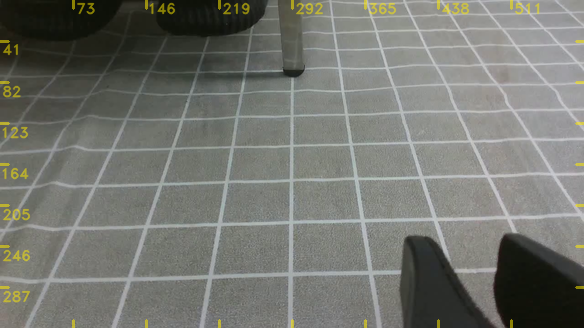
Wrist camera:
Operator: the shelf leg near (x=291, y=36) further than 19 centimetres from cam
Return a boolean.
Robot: true
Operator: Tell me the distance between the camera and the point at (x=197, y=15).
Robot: Depth: 47.2 centimetres.
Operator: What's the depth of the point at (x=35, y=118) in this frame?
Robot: It's 37.6 centimetres away.
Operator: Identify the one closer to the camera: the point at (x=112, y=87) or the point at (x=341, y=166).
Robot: The point at (x=341, y=166).
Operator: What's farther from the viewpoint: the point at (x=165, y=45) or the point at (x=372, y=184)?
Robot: The point at (x=165, y=45) is farther.
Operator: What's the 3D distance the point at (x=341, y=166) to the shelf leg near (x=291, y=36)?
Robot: About 14.9 centimetres.
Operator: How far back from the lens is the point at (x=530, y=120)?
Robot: That's 33.3 centimetres.
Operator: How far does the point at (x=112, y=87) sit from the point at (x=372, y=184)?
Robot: About 27.8 centimetres.
